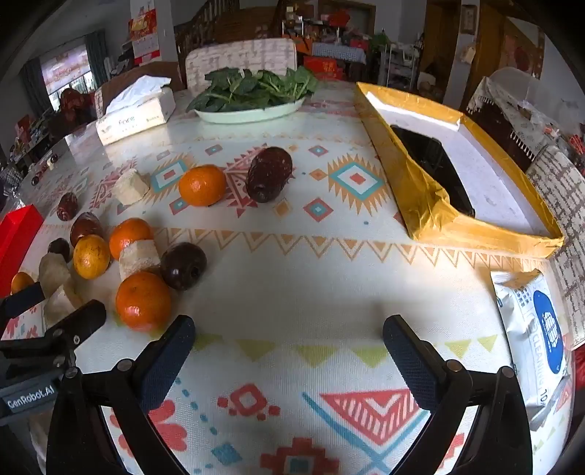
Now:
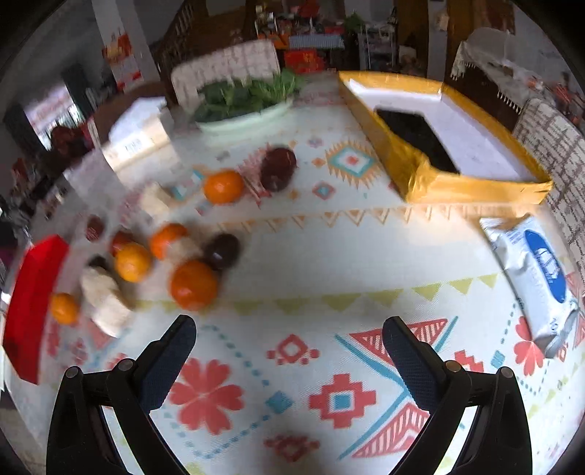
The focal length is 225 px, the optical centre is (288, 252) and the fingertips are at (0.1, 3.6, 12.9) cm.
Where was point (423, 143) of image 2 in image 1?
[439, 174]
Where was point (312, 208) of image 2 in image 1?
[301, 228]
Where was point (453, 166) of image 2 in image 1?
[467, 205]
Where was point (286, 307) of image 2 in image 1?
[248, 349]
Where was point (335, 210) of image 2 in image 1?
[328, 235]
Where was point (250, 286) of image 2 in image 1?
[210, 315]
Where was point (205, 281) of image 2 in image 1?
[158, 300]
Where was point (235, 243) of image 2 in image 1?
[201, 258]
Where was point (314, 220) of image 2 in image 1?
[301, 244]
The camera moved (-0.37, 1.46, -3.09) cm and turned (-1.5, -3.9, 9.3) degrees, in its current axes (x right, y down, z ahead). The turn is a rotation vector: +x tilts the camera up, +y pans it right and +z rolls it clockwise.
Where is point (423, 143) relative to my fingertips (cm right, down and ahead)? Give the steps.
Same point in image 1: (439, 174)
Lens distortion: too large to triangulate
Depth by eye ~ 19.6 cm
Right of the camera ~ 15.0 cm
Down from the camera ~ -12.2 cm
Offset = (right, down, depth) - fingertips = (15.0, -12.2, 19.6) - (0.1, 3.6, 12.9) = (14.9, -15.8, 6.7) cm
Would closing now pinch that exact spot? no
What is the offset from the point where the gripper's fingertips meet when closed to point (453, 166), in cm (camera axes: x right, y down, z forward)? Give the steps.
Same point in image 1: (467, 205)
Lens distortion: large, but it mostly cancels out here
With the camera's turn undone = (467, 205) rotated by (1.5, 3.9, -9.3) degrees = (484, 164)
Parallax in x = 484 - 453 = 31 px
Pixels from centre = 484 - 288 = 196 px
Depth = (focal length * move right - pixels from centre * move ahead) / parallax = (225 * (-0.37) - 196 * (-3.09)) / 31 = (-83.25 - (-605.64)) / 31 = 522.39 / 31 = 16.9 cm
Right of the camera ~ 16.5 cm
Down from the camera ~ -8.7 cm
Offset = (right, down, depth) - fingertips = (16.5, -8.7, 16.9) - (0.1, 3.6, 12.9) = (16.4, -12.3, 4.0) cm
Would closing now pinch that exact spot? no
